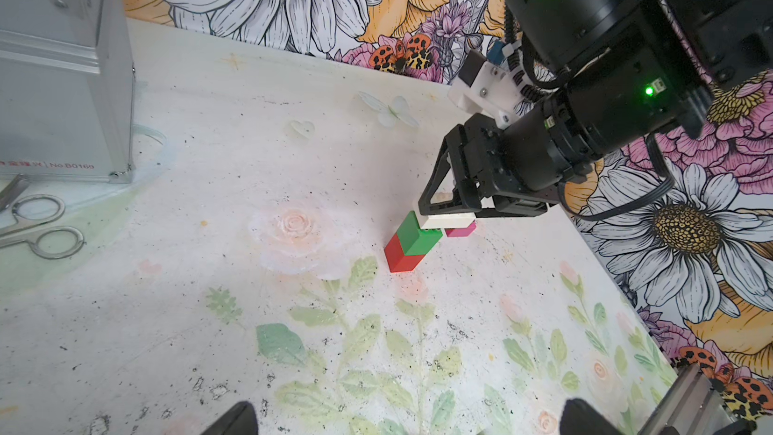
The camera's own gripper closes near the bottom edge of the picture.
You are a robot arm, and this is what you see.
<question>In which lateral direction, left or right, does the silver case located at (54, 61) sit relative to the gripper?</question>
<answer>Measured against the claw, the silver case located at (54, 61) lies left.</answer>
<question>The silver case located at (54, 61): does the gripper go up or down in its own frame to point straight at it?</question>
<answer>To aim directly at the silver case located at (54, 61), the end effector must shift, in its own frame, up.</answer>
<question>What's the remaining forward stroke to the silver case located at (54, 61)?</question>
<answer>Only counting the approach direction, the silver case located at (54, 61) is forward of the fingertip plane by 17.2 centimeters.</answer>
